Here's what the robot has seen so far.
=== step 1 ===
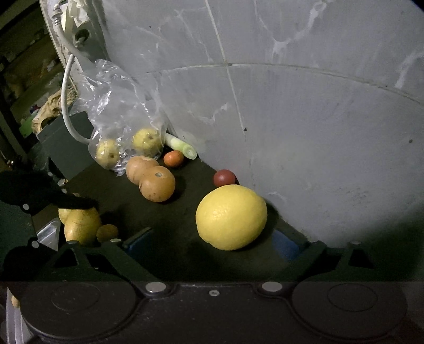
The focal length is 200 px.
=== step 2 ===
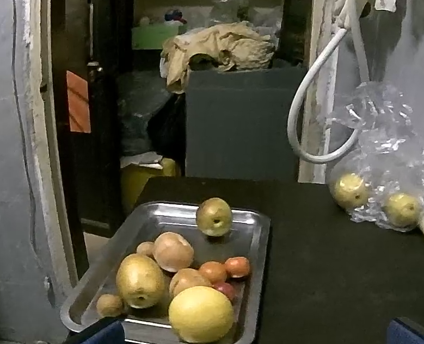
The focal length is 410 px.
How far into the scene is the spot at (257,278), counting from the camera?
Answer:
46.2 centimeters
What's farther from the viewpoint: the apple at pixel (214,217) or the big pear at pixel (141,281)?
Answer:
the apple
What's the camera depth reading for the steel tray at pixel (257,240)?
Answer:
56.1 centimeters
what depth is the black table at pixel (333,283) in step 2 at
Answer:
47.3 centimeters
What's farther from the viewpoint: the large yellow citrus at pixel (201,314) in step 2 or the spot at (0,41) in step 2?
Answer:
the spot at (0,41) in step 2
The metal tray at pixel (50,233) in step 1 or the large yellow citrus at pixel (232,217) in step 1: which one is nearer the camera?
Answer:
the large yellow citrus
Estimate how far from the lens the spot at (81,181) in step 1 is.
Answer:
38.4 centimeters
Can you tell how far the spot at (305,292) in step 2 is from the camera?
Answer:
46.1 centimeters
